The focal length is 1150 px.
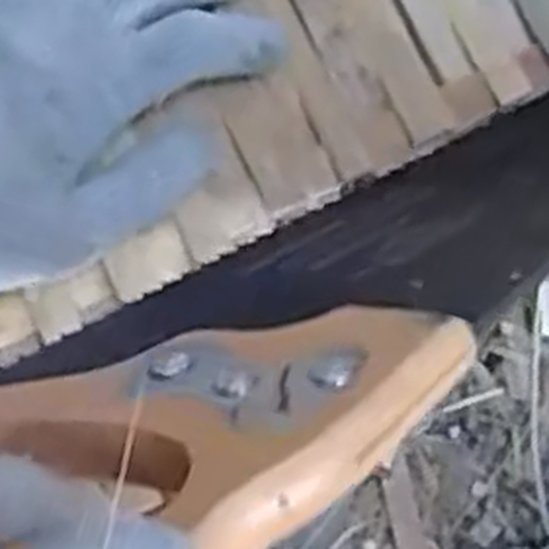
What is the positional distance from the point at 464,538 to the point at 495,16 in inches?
8.49

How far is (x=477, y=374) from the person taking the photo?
0.507 m

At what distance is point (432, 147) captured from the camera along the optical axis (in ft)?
1.451

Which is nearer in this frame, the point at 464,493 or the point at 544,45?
the point at 544,45

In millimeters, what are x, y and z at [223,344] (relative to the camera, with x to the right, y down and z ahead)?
(-14, 20, 322)

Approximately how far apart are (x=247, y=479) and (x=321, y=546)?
22.6 centimetres

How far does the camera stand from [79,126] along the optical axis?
1.233 feet

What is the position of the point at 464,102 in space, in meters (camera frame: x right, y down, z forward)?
(0.072, -0.065, 0.440)

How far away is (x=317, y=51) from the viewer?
439 millimetres

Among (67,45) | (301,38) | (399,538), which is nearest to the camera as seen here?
(67,45)

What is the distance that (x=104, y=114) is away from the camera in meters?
0.381

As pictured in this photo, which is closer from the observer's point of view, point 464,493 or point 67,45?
point 67,45

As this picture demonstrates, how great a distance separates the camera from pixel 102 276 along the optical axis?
1.354 ft

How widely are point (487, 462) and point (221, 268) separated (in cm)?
17.7

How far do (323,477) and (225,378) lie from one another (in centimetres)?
4.5

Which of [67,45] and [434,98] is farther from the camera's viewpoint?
[434,98]

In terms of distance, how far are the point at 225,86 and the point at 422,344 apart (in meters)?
0.163

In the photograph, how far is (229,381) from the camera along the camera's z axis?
30.3 cm

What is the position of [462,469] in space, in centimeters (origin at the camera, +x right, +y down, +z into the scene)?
(8.0, 8.4, 50.0)

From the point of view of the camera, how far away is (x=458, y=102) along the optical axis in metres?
0.440

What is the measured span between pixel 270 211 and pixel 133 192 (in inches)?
2.23

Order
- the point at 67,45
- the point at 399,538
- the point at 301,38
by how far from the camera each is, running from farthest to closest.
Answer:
the point at 399,538 → the point at 301,38 → the point at 67,45

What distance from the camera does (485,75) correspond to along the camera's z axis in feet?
1.452
